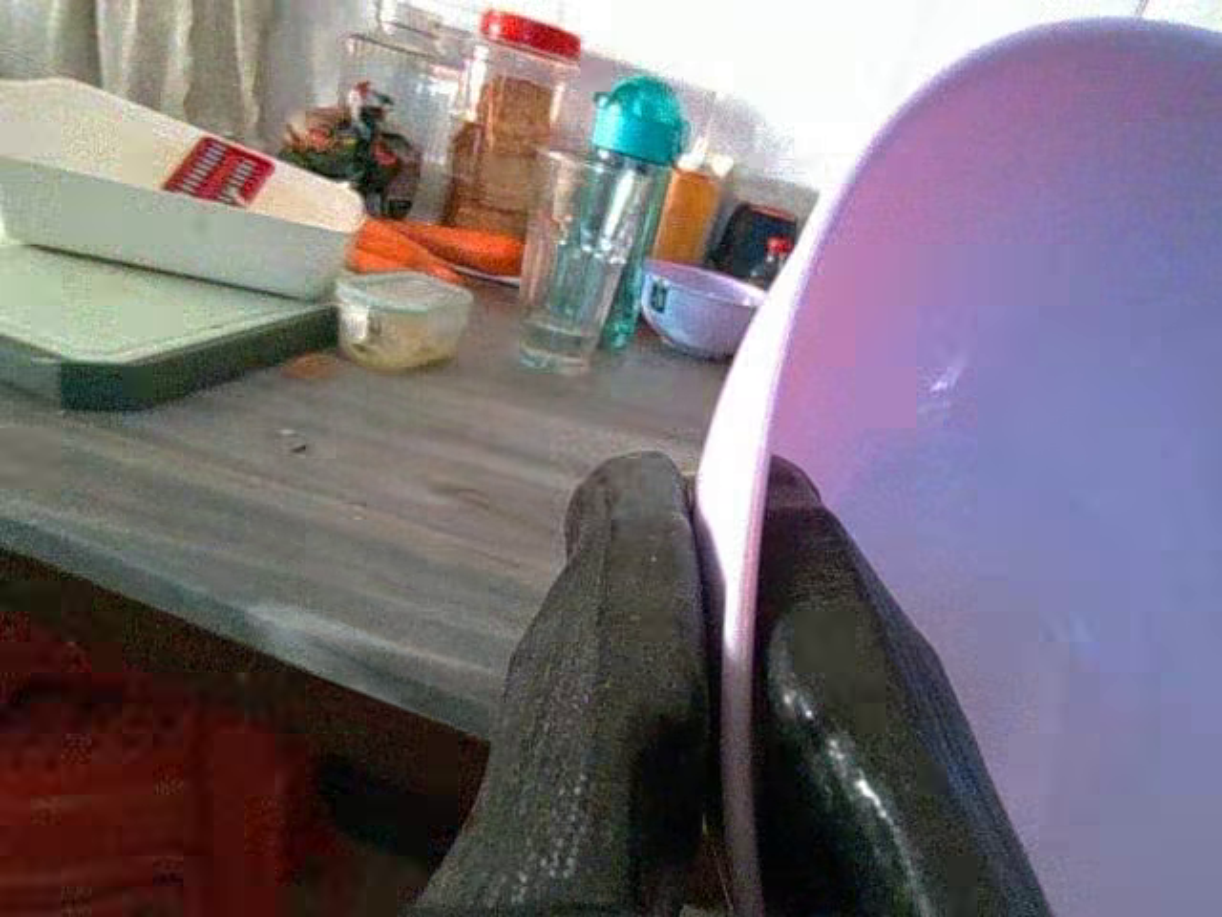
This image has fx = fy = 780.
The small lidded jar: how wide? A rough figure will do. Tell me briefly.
A grasp on the small lidded jar requires a jaw opening of about 8 cm.

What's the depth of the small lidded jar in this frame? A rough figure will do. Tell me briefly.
The small lidded jar is at a depth of 46 cm.

